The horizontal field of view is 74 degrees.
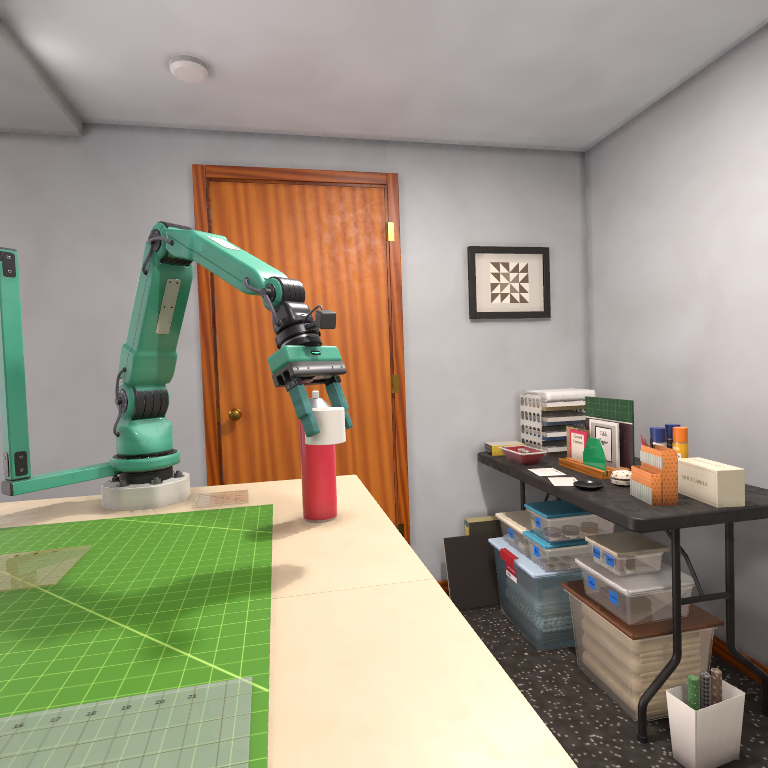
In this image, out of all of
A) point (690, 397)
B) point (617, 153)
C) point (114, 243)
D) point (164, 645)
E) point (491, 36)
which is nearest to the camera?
point (164, 645)

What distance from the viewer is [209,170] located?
2.32 m

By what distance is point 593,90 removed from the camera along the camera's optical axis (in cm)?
210.5

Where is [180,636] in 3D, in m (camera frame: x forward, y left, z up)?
(0.524, 0.210, -0.260)

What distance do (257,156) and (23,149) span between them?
3.199 ft

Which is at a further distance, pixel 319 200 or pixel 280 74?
pixel 319 200

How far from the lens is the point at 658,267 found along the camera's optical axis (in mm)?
2242

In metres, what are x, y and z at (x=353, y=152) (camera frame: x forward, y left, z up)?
(2.471, 0.148, 1.125)

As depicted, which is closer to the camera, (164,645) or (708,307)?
(164,645)

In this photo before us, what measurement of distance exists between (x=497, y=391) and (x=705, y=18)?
5.427 ft

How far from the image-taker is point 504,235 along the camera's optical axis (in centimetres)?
264.6

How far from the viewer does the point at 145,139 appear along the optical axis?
2277mm

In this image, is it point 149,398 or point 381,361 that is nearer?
point 149,398

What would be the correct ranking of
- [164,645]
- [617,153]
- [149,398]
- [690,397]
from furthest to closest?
[617,153] > [690,397] > [149,398] > [164,645]

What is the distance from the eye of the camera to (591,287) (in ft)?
8.92

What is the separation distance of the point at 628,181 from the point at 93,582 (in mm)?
2621

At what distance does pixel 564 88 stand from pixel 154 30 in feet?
5.07

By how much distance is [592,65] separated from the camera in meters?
1.93

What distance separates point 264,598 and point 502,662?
176.0 centimetres

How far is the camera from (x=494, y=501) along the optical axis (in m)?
2.68

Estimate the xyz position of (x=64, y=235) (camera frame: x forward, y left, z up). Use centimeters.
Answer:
(222.0, 139.5, 64.8)

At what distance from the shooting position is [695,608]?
1.76 meters

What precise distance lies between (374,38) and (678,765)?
2460 millimetres
